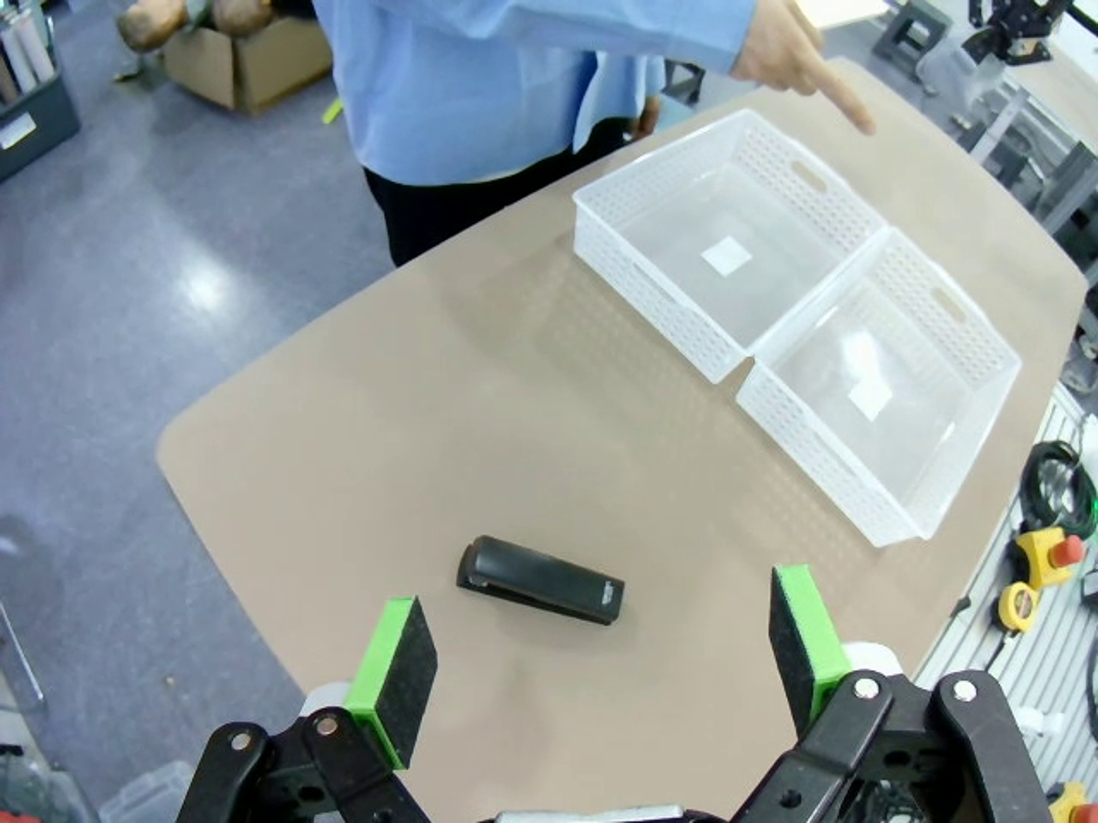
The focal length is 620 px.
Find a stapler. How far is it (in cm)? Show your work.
Location: (542, 580)
Endpoints: (462, 558), (621, 602)
Apparent size = √((621 - 462)² + (602 - 558)²) = 165 px
True size ≈ 11.7 cm
Depth = focal length · true size / apparent size = 620 · 11.7 / 165 = 44.0 cm
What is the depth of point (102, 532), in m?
1.232
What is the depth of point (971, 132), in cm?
221.6
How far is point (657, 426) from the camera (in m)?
0.531
